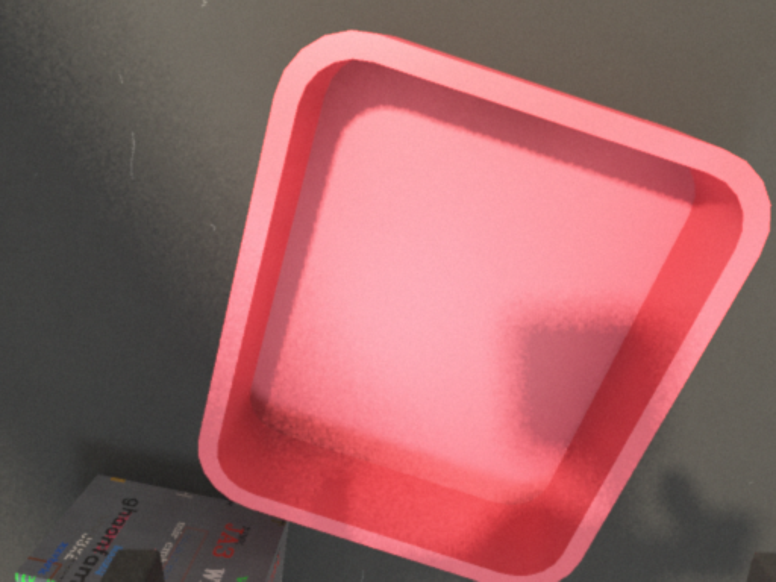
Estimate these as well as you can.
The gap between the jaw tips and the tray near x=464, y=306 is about 136 mm.
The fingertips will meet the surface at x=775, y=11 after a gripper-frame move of 109 mm right, 106 mm up and 126 mm forward.
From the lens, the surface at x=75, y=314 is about 266 mm away.
